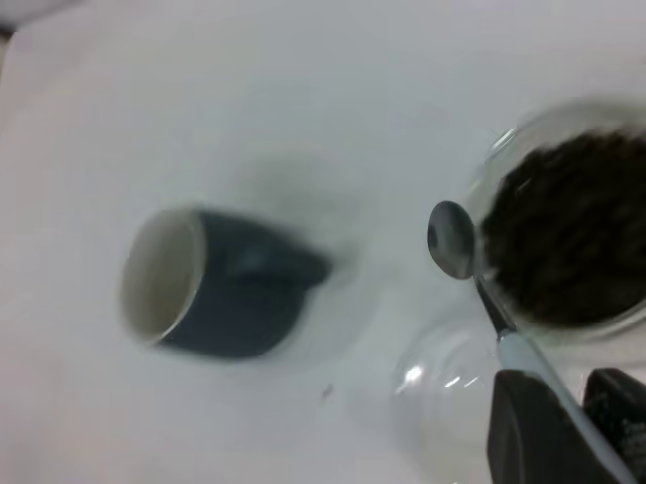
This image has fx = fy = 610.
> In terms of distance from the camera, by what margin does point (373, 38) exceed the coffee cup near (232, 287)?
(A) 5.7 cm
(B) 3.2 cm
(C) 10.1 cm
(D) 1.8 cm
A
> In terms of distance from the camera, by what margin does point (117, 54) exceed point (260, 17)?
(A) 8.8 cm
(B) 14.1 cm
B
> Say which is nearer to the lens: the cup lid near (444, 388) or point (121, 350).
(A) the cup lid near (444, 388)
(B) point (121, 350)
A
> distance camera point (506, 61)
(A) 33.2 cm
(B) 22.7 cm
A
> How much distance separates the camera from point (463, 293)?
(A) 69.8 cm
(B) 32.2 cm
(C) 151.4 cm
B
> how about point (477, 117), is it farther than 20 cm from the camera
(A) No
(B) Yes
B
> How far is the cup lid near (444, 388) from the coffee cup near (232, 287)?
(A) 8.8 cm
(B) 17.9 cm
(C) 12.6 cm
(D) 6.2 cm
C
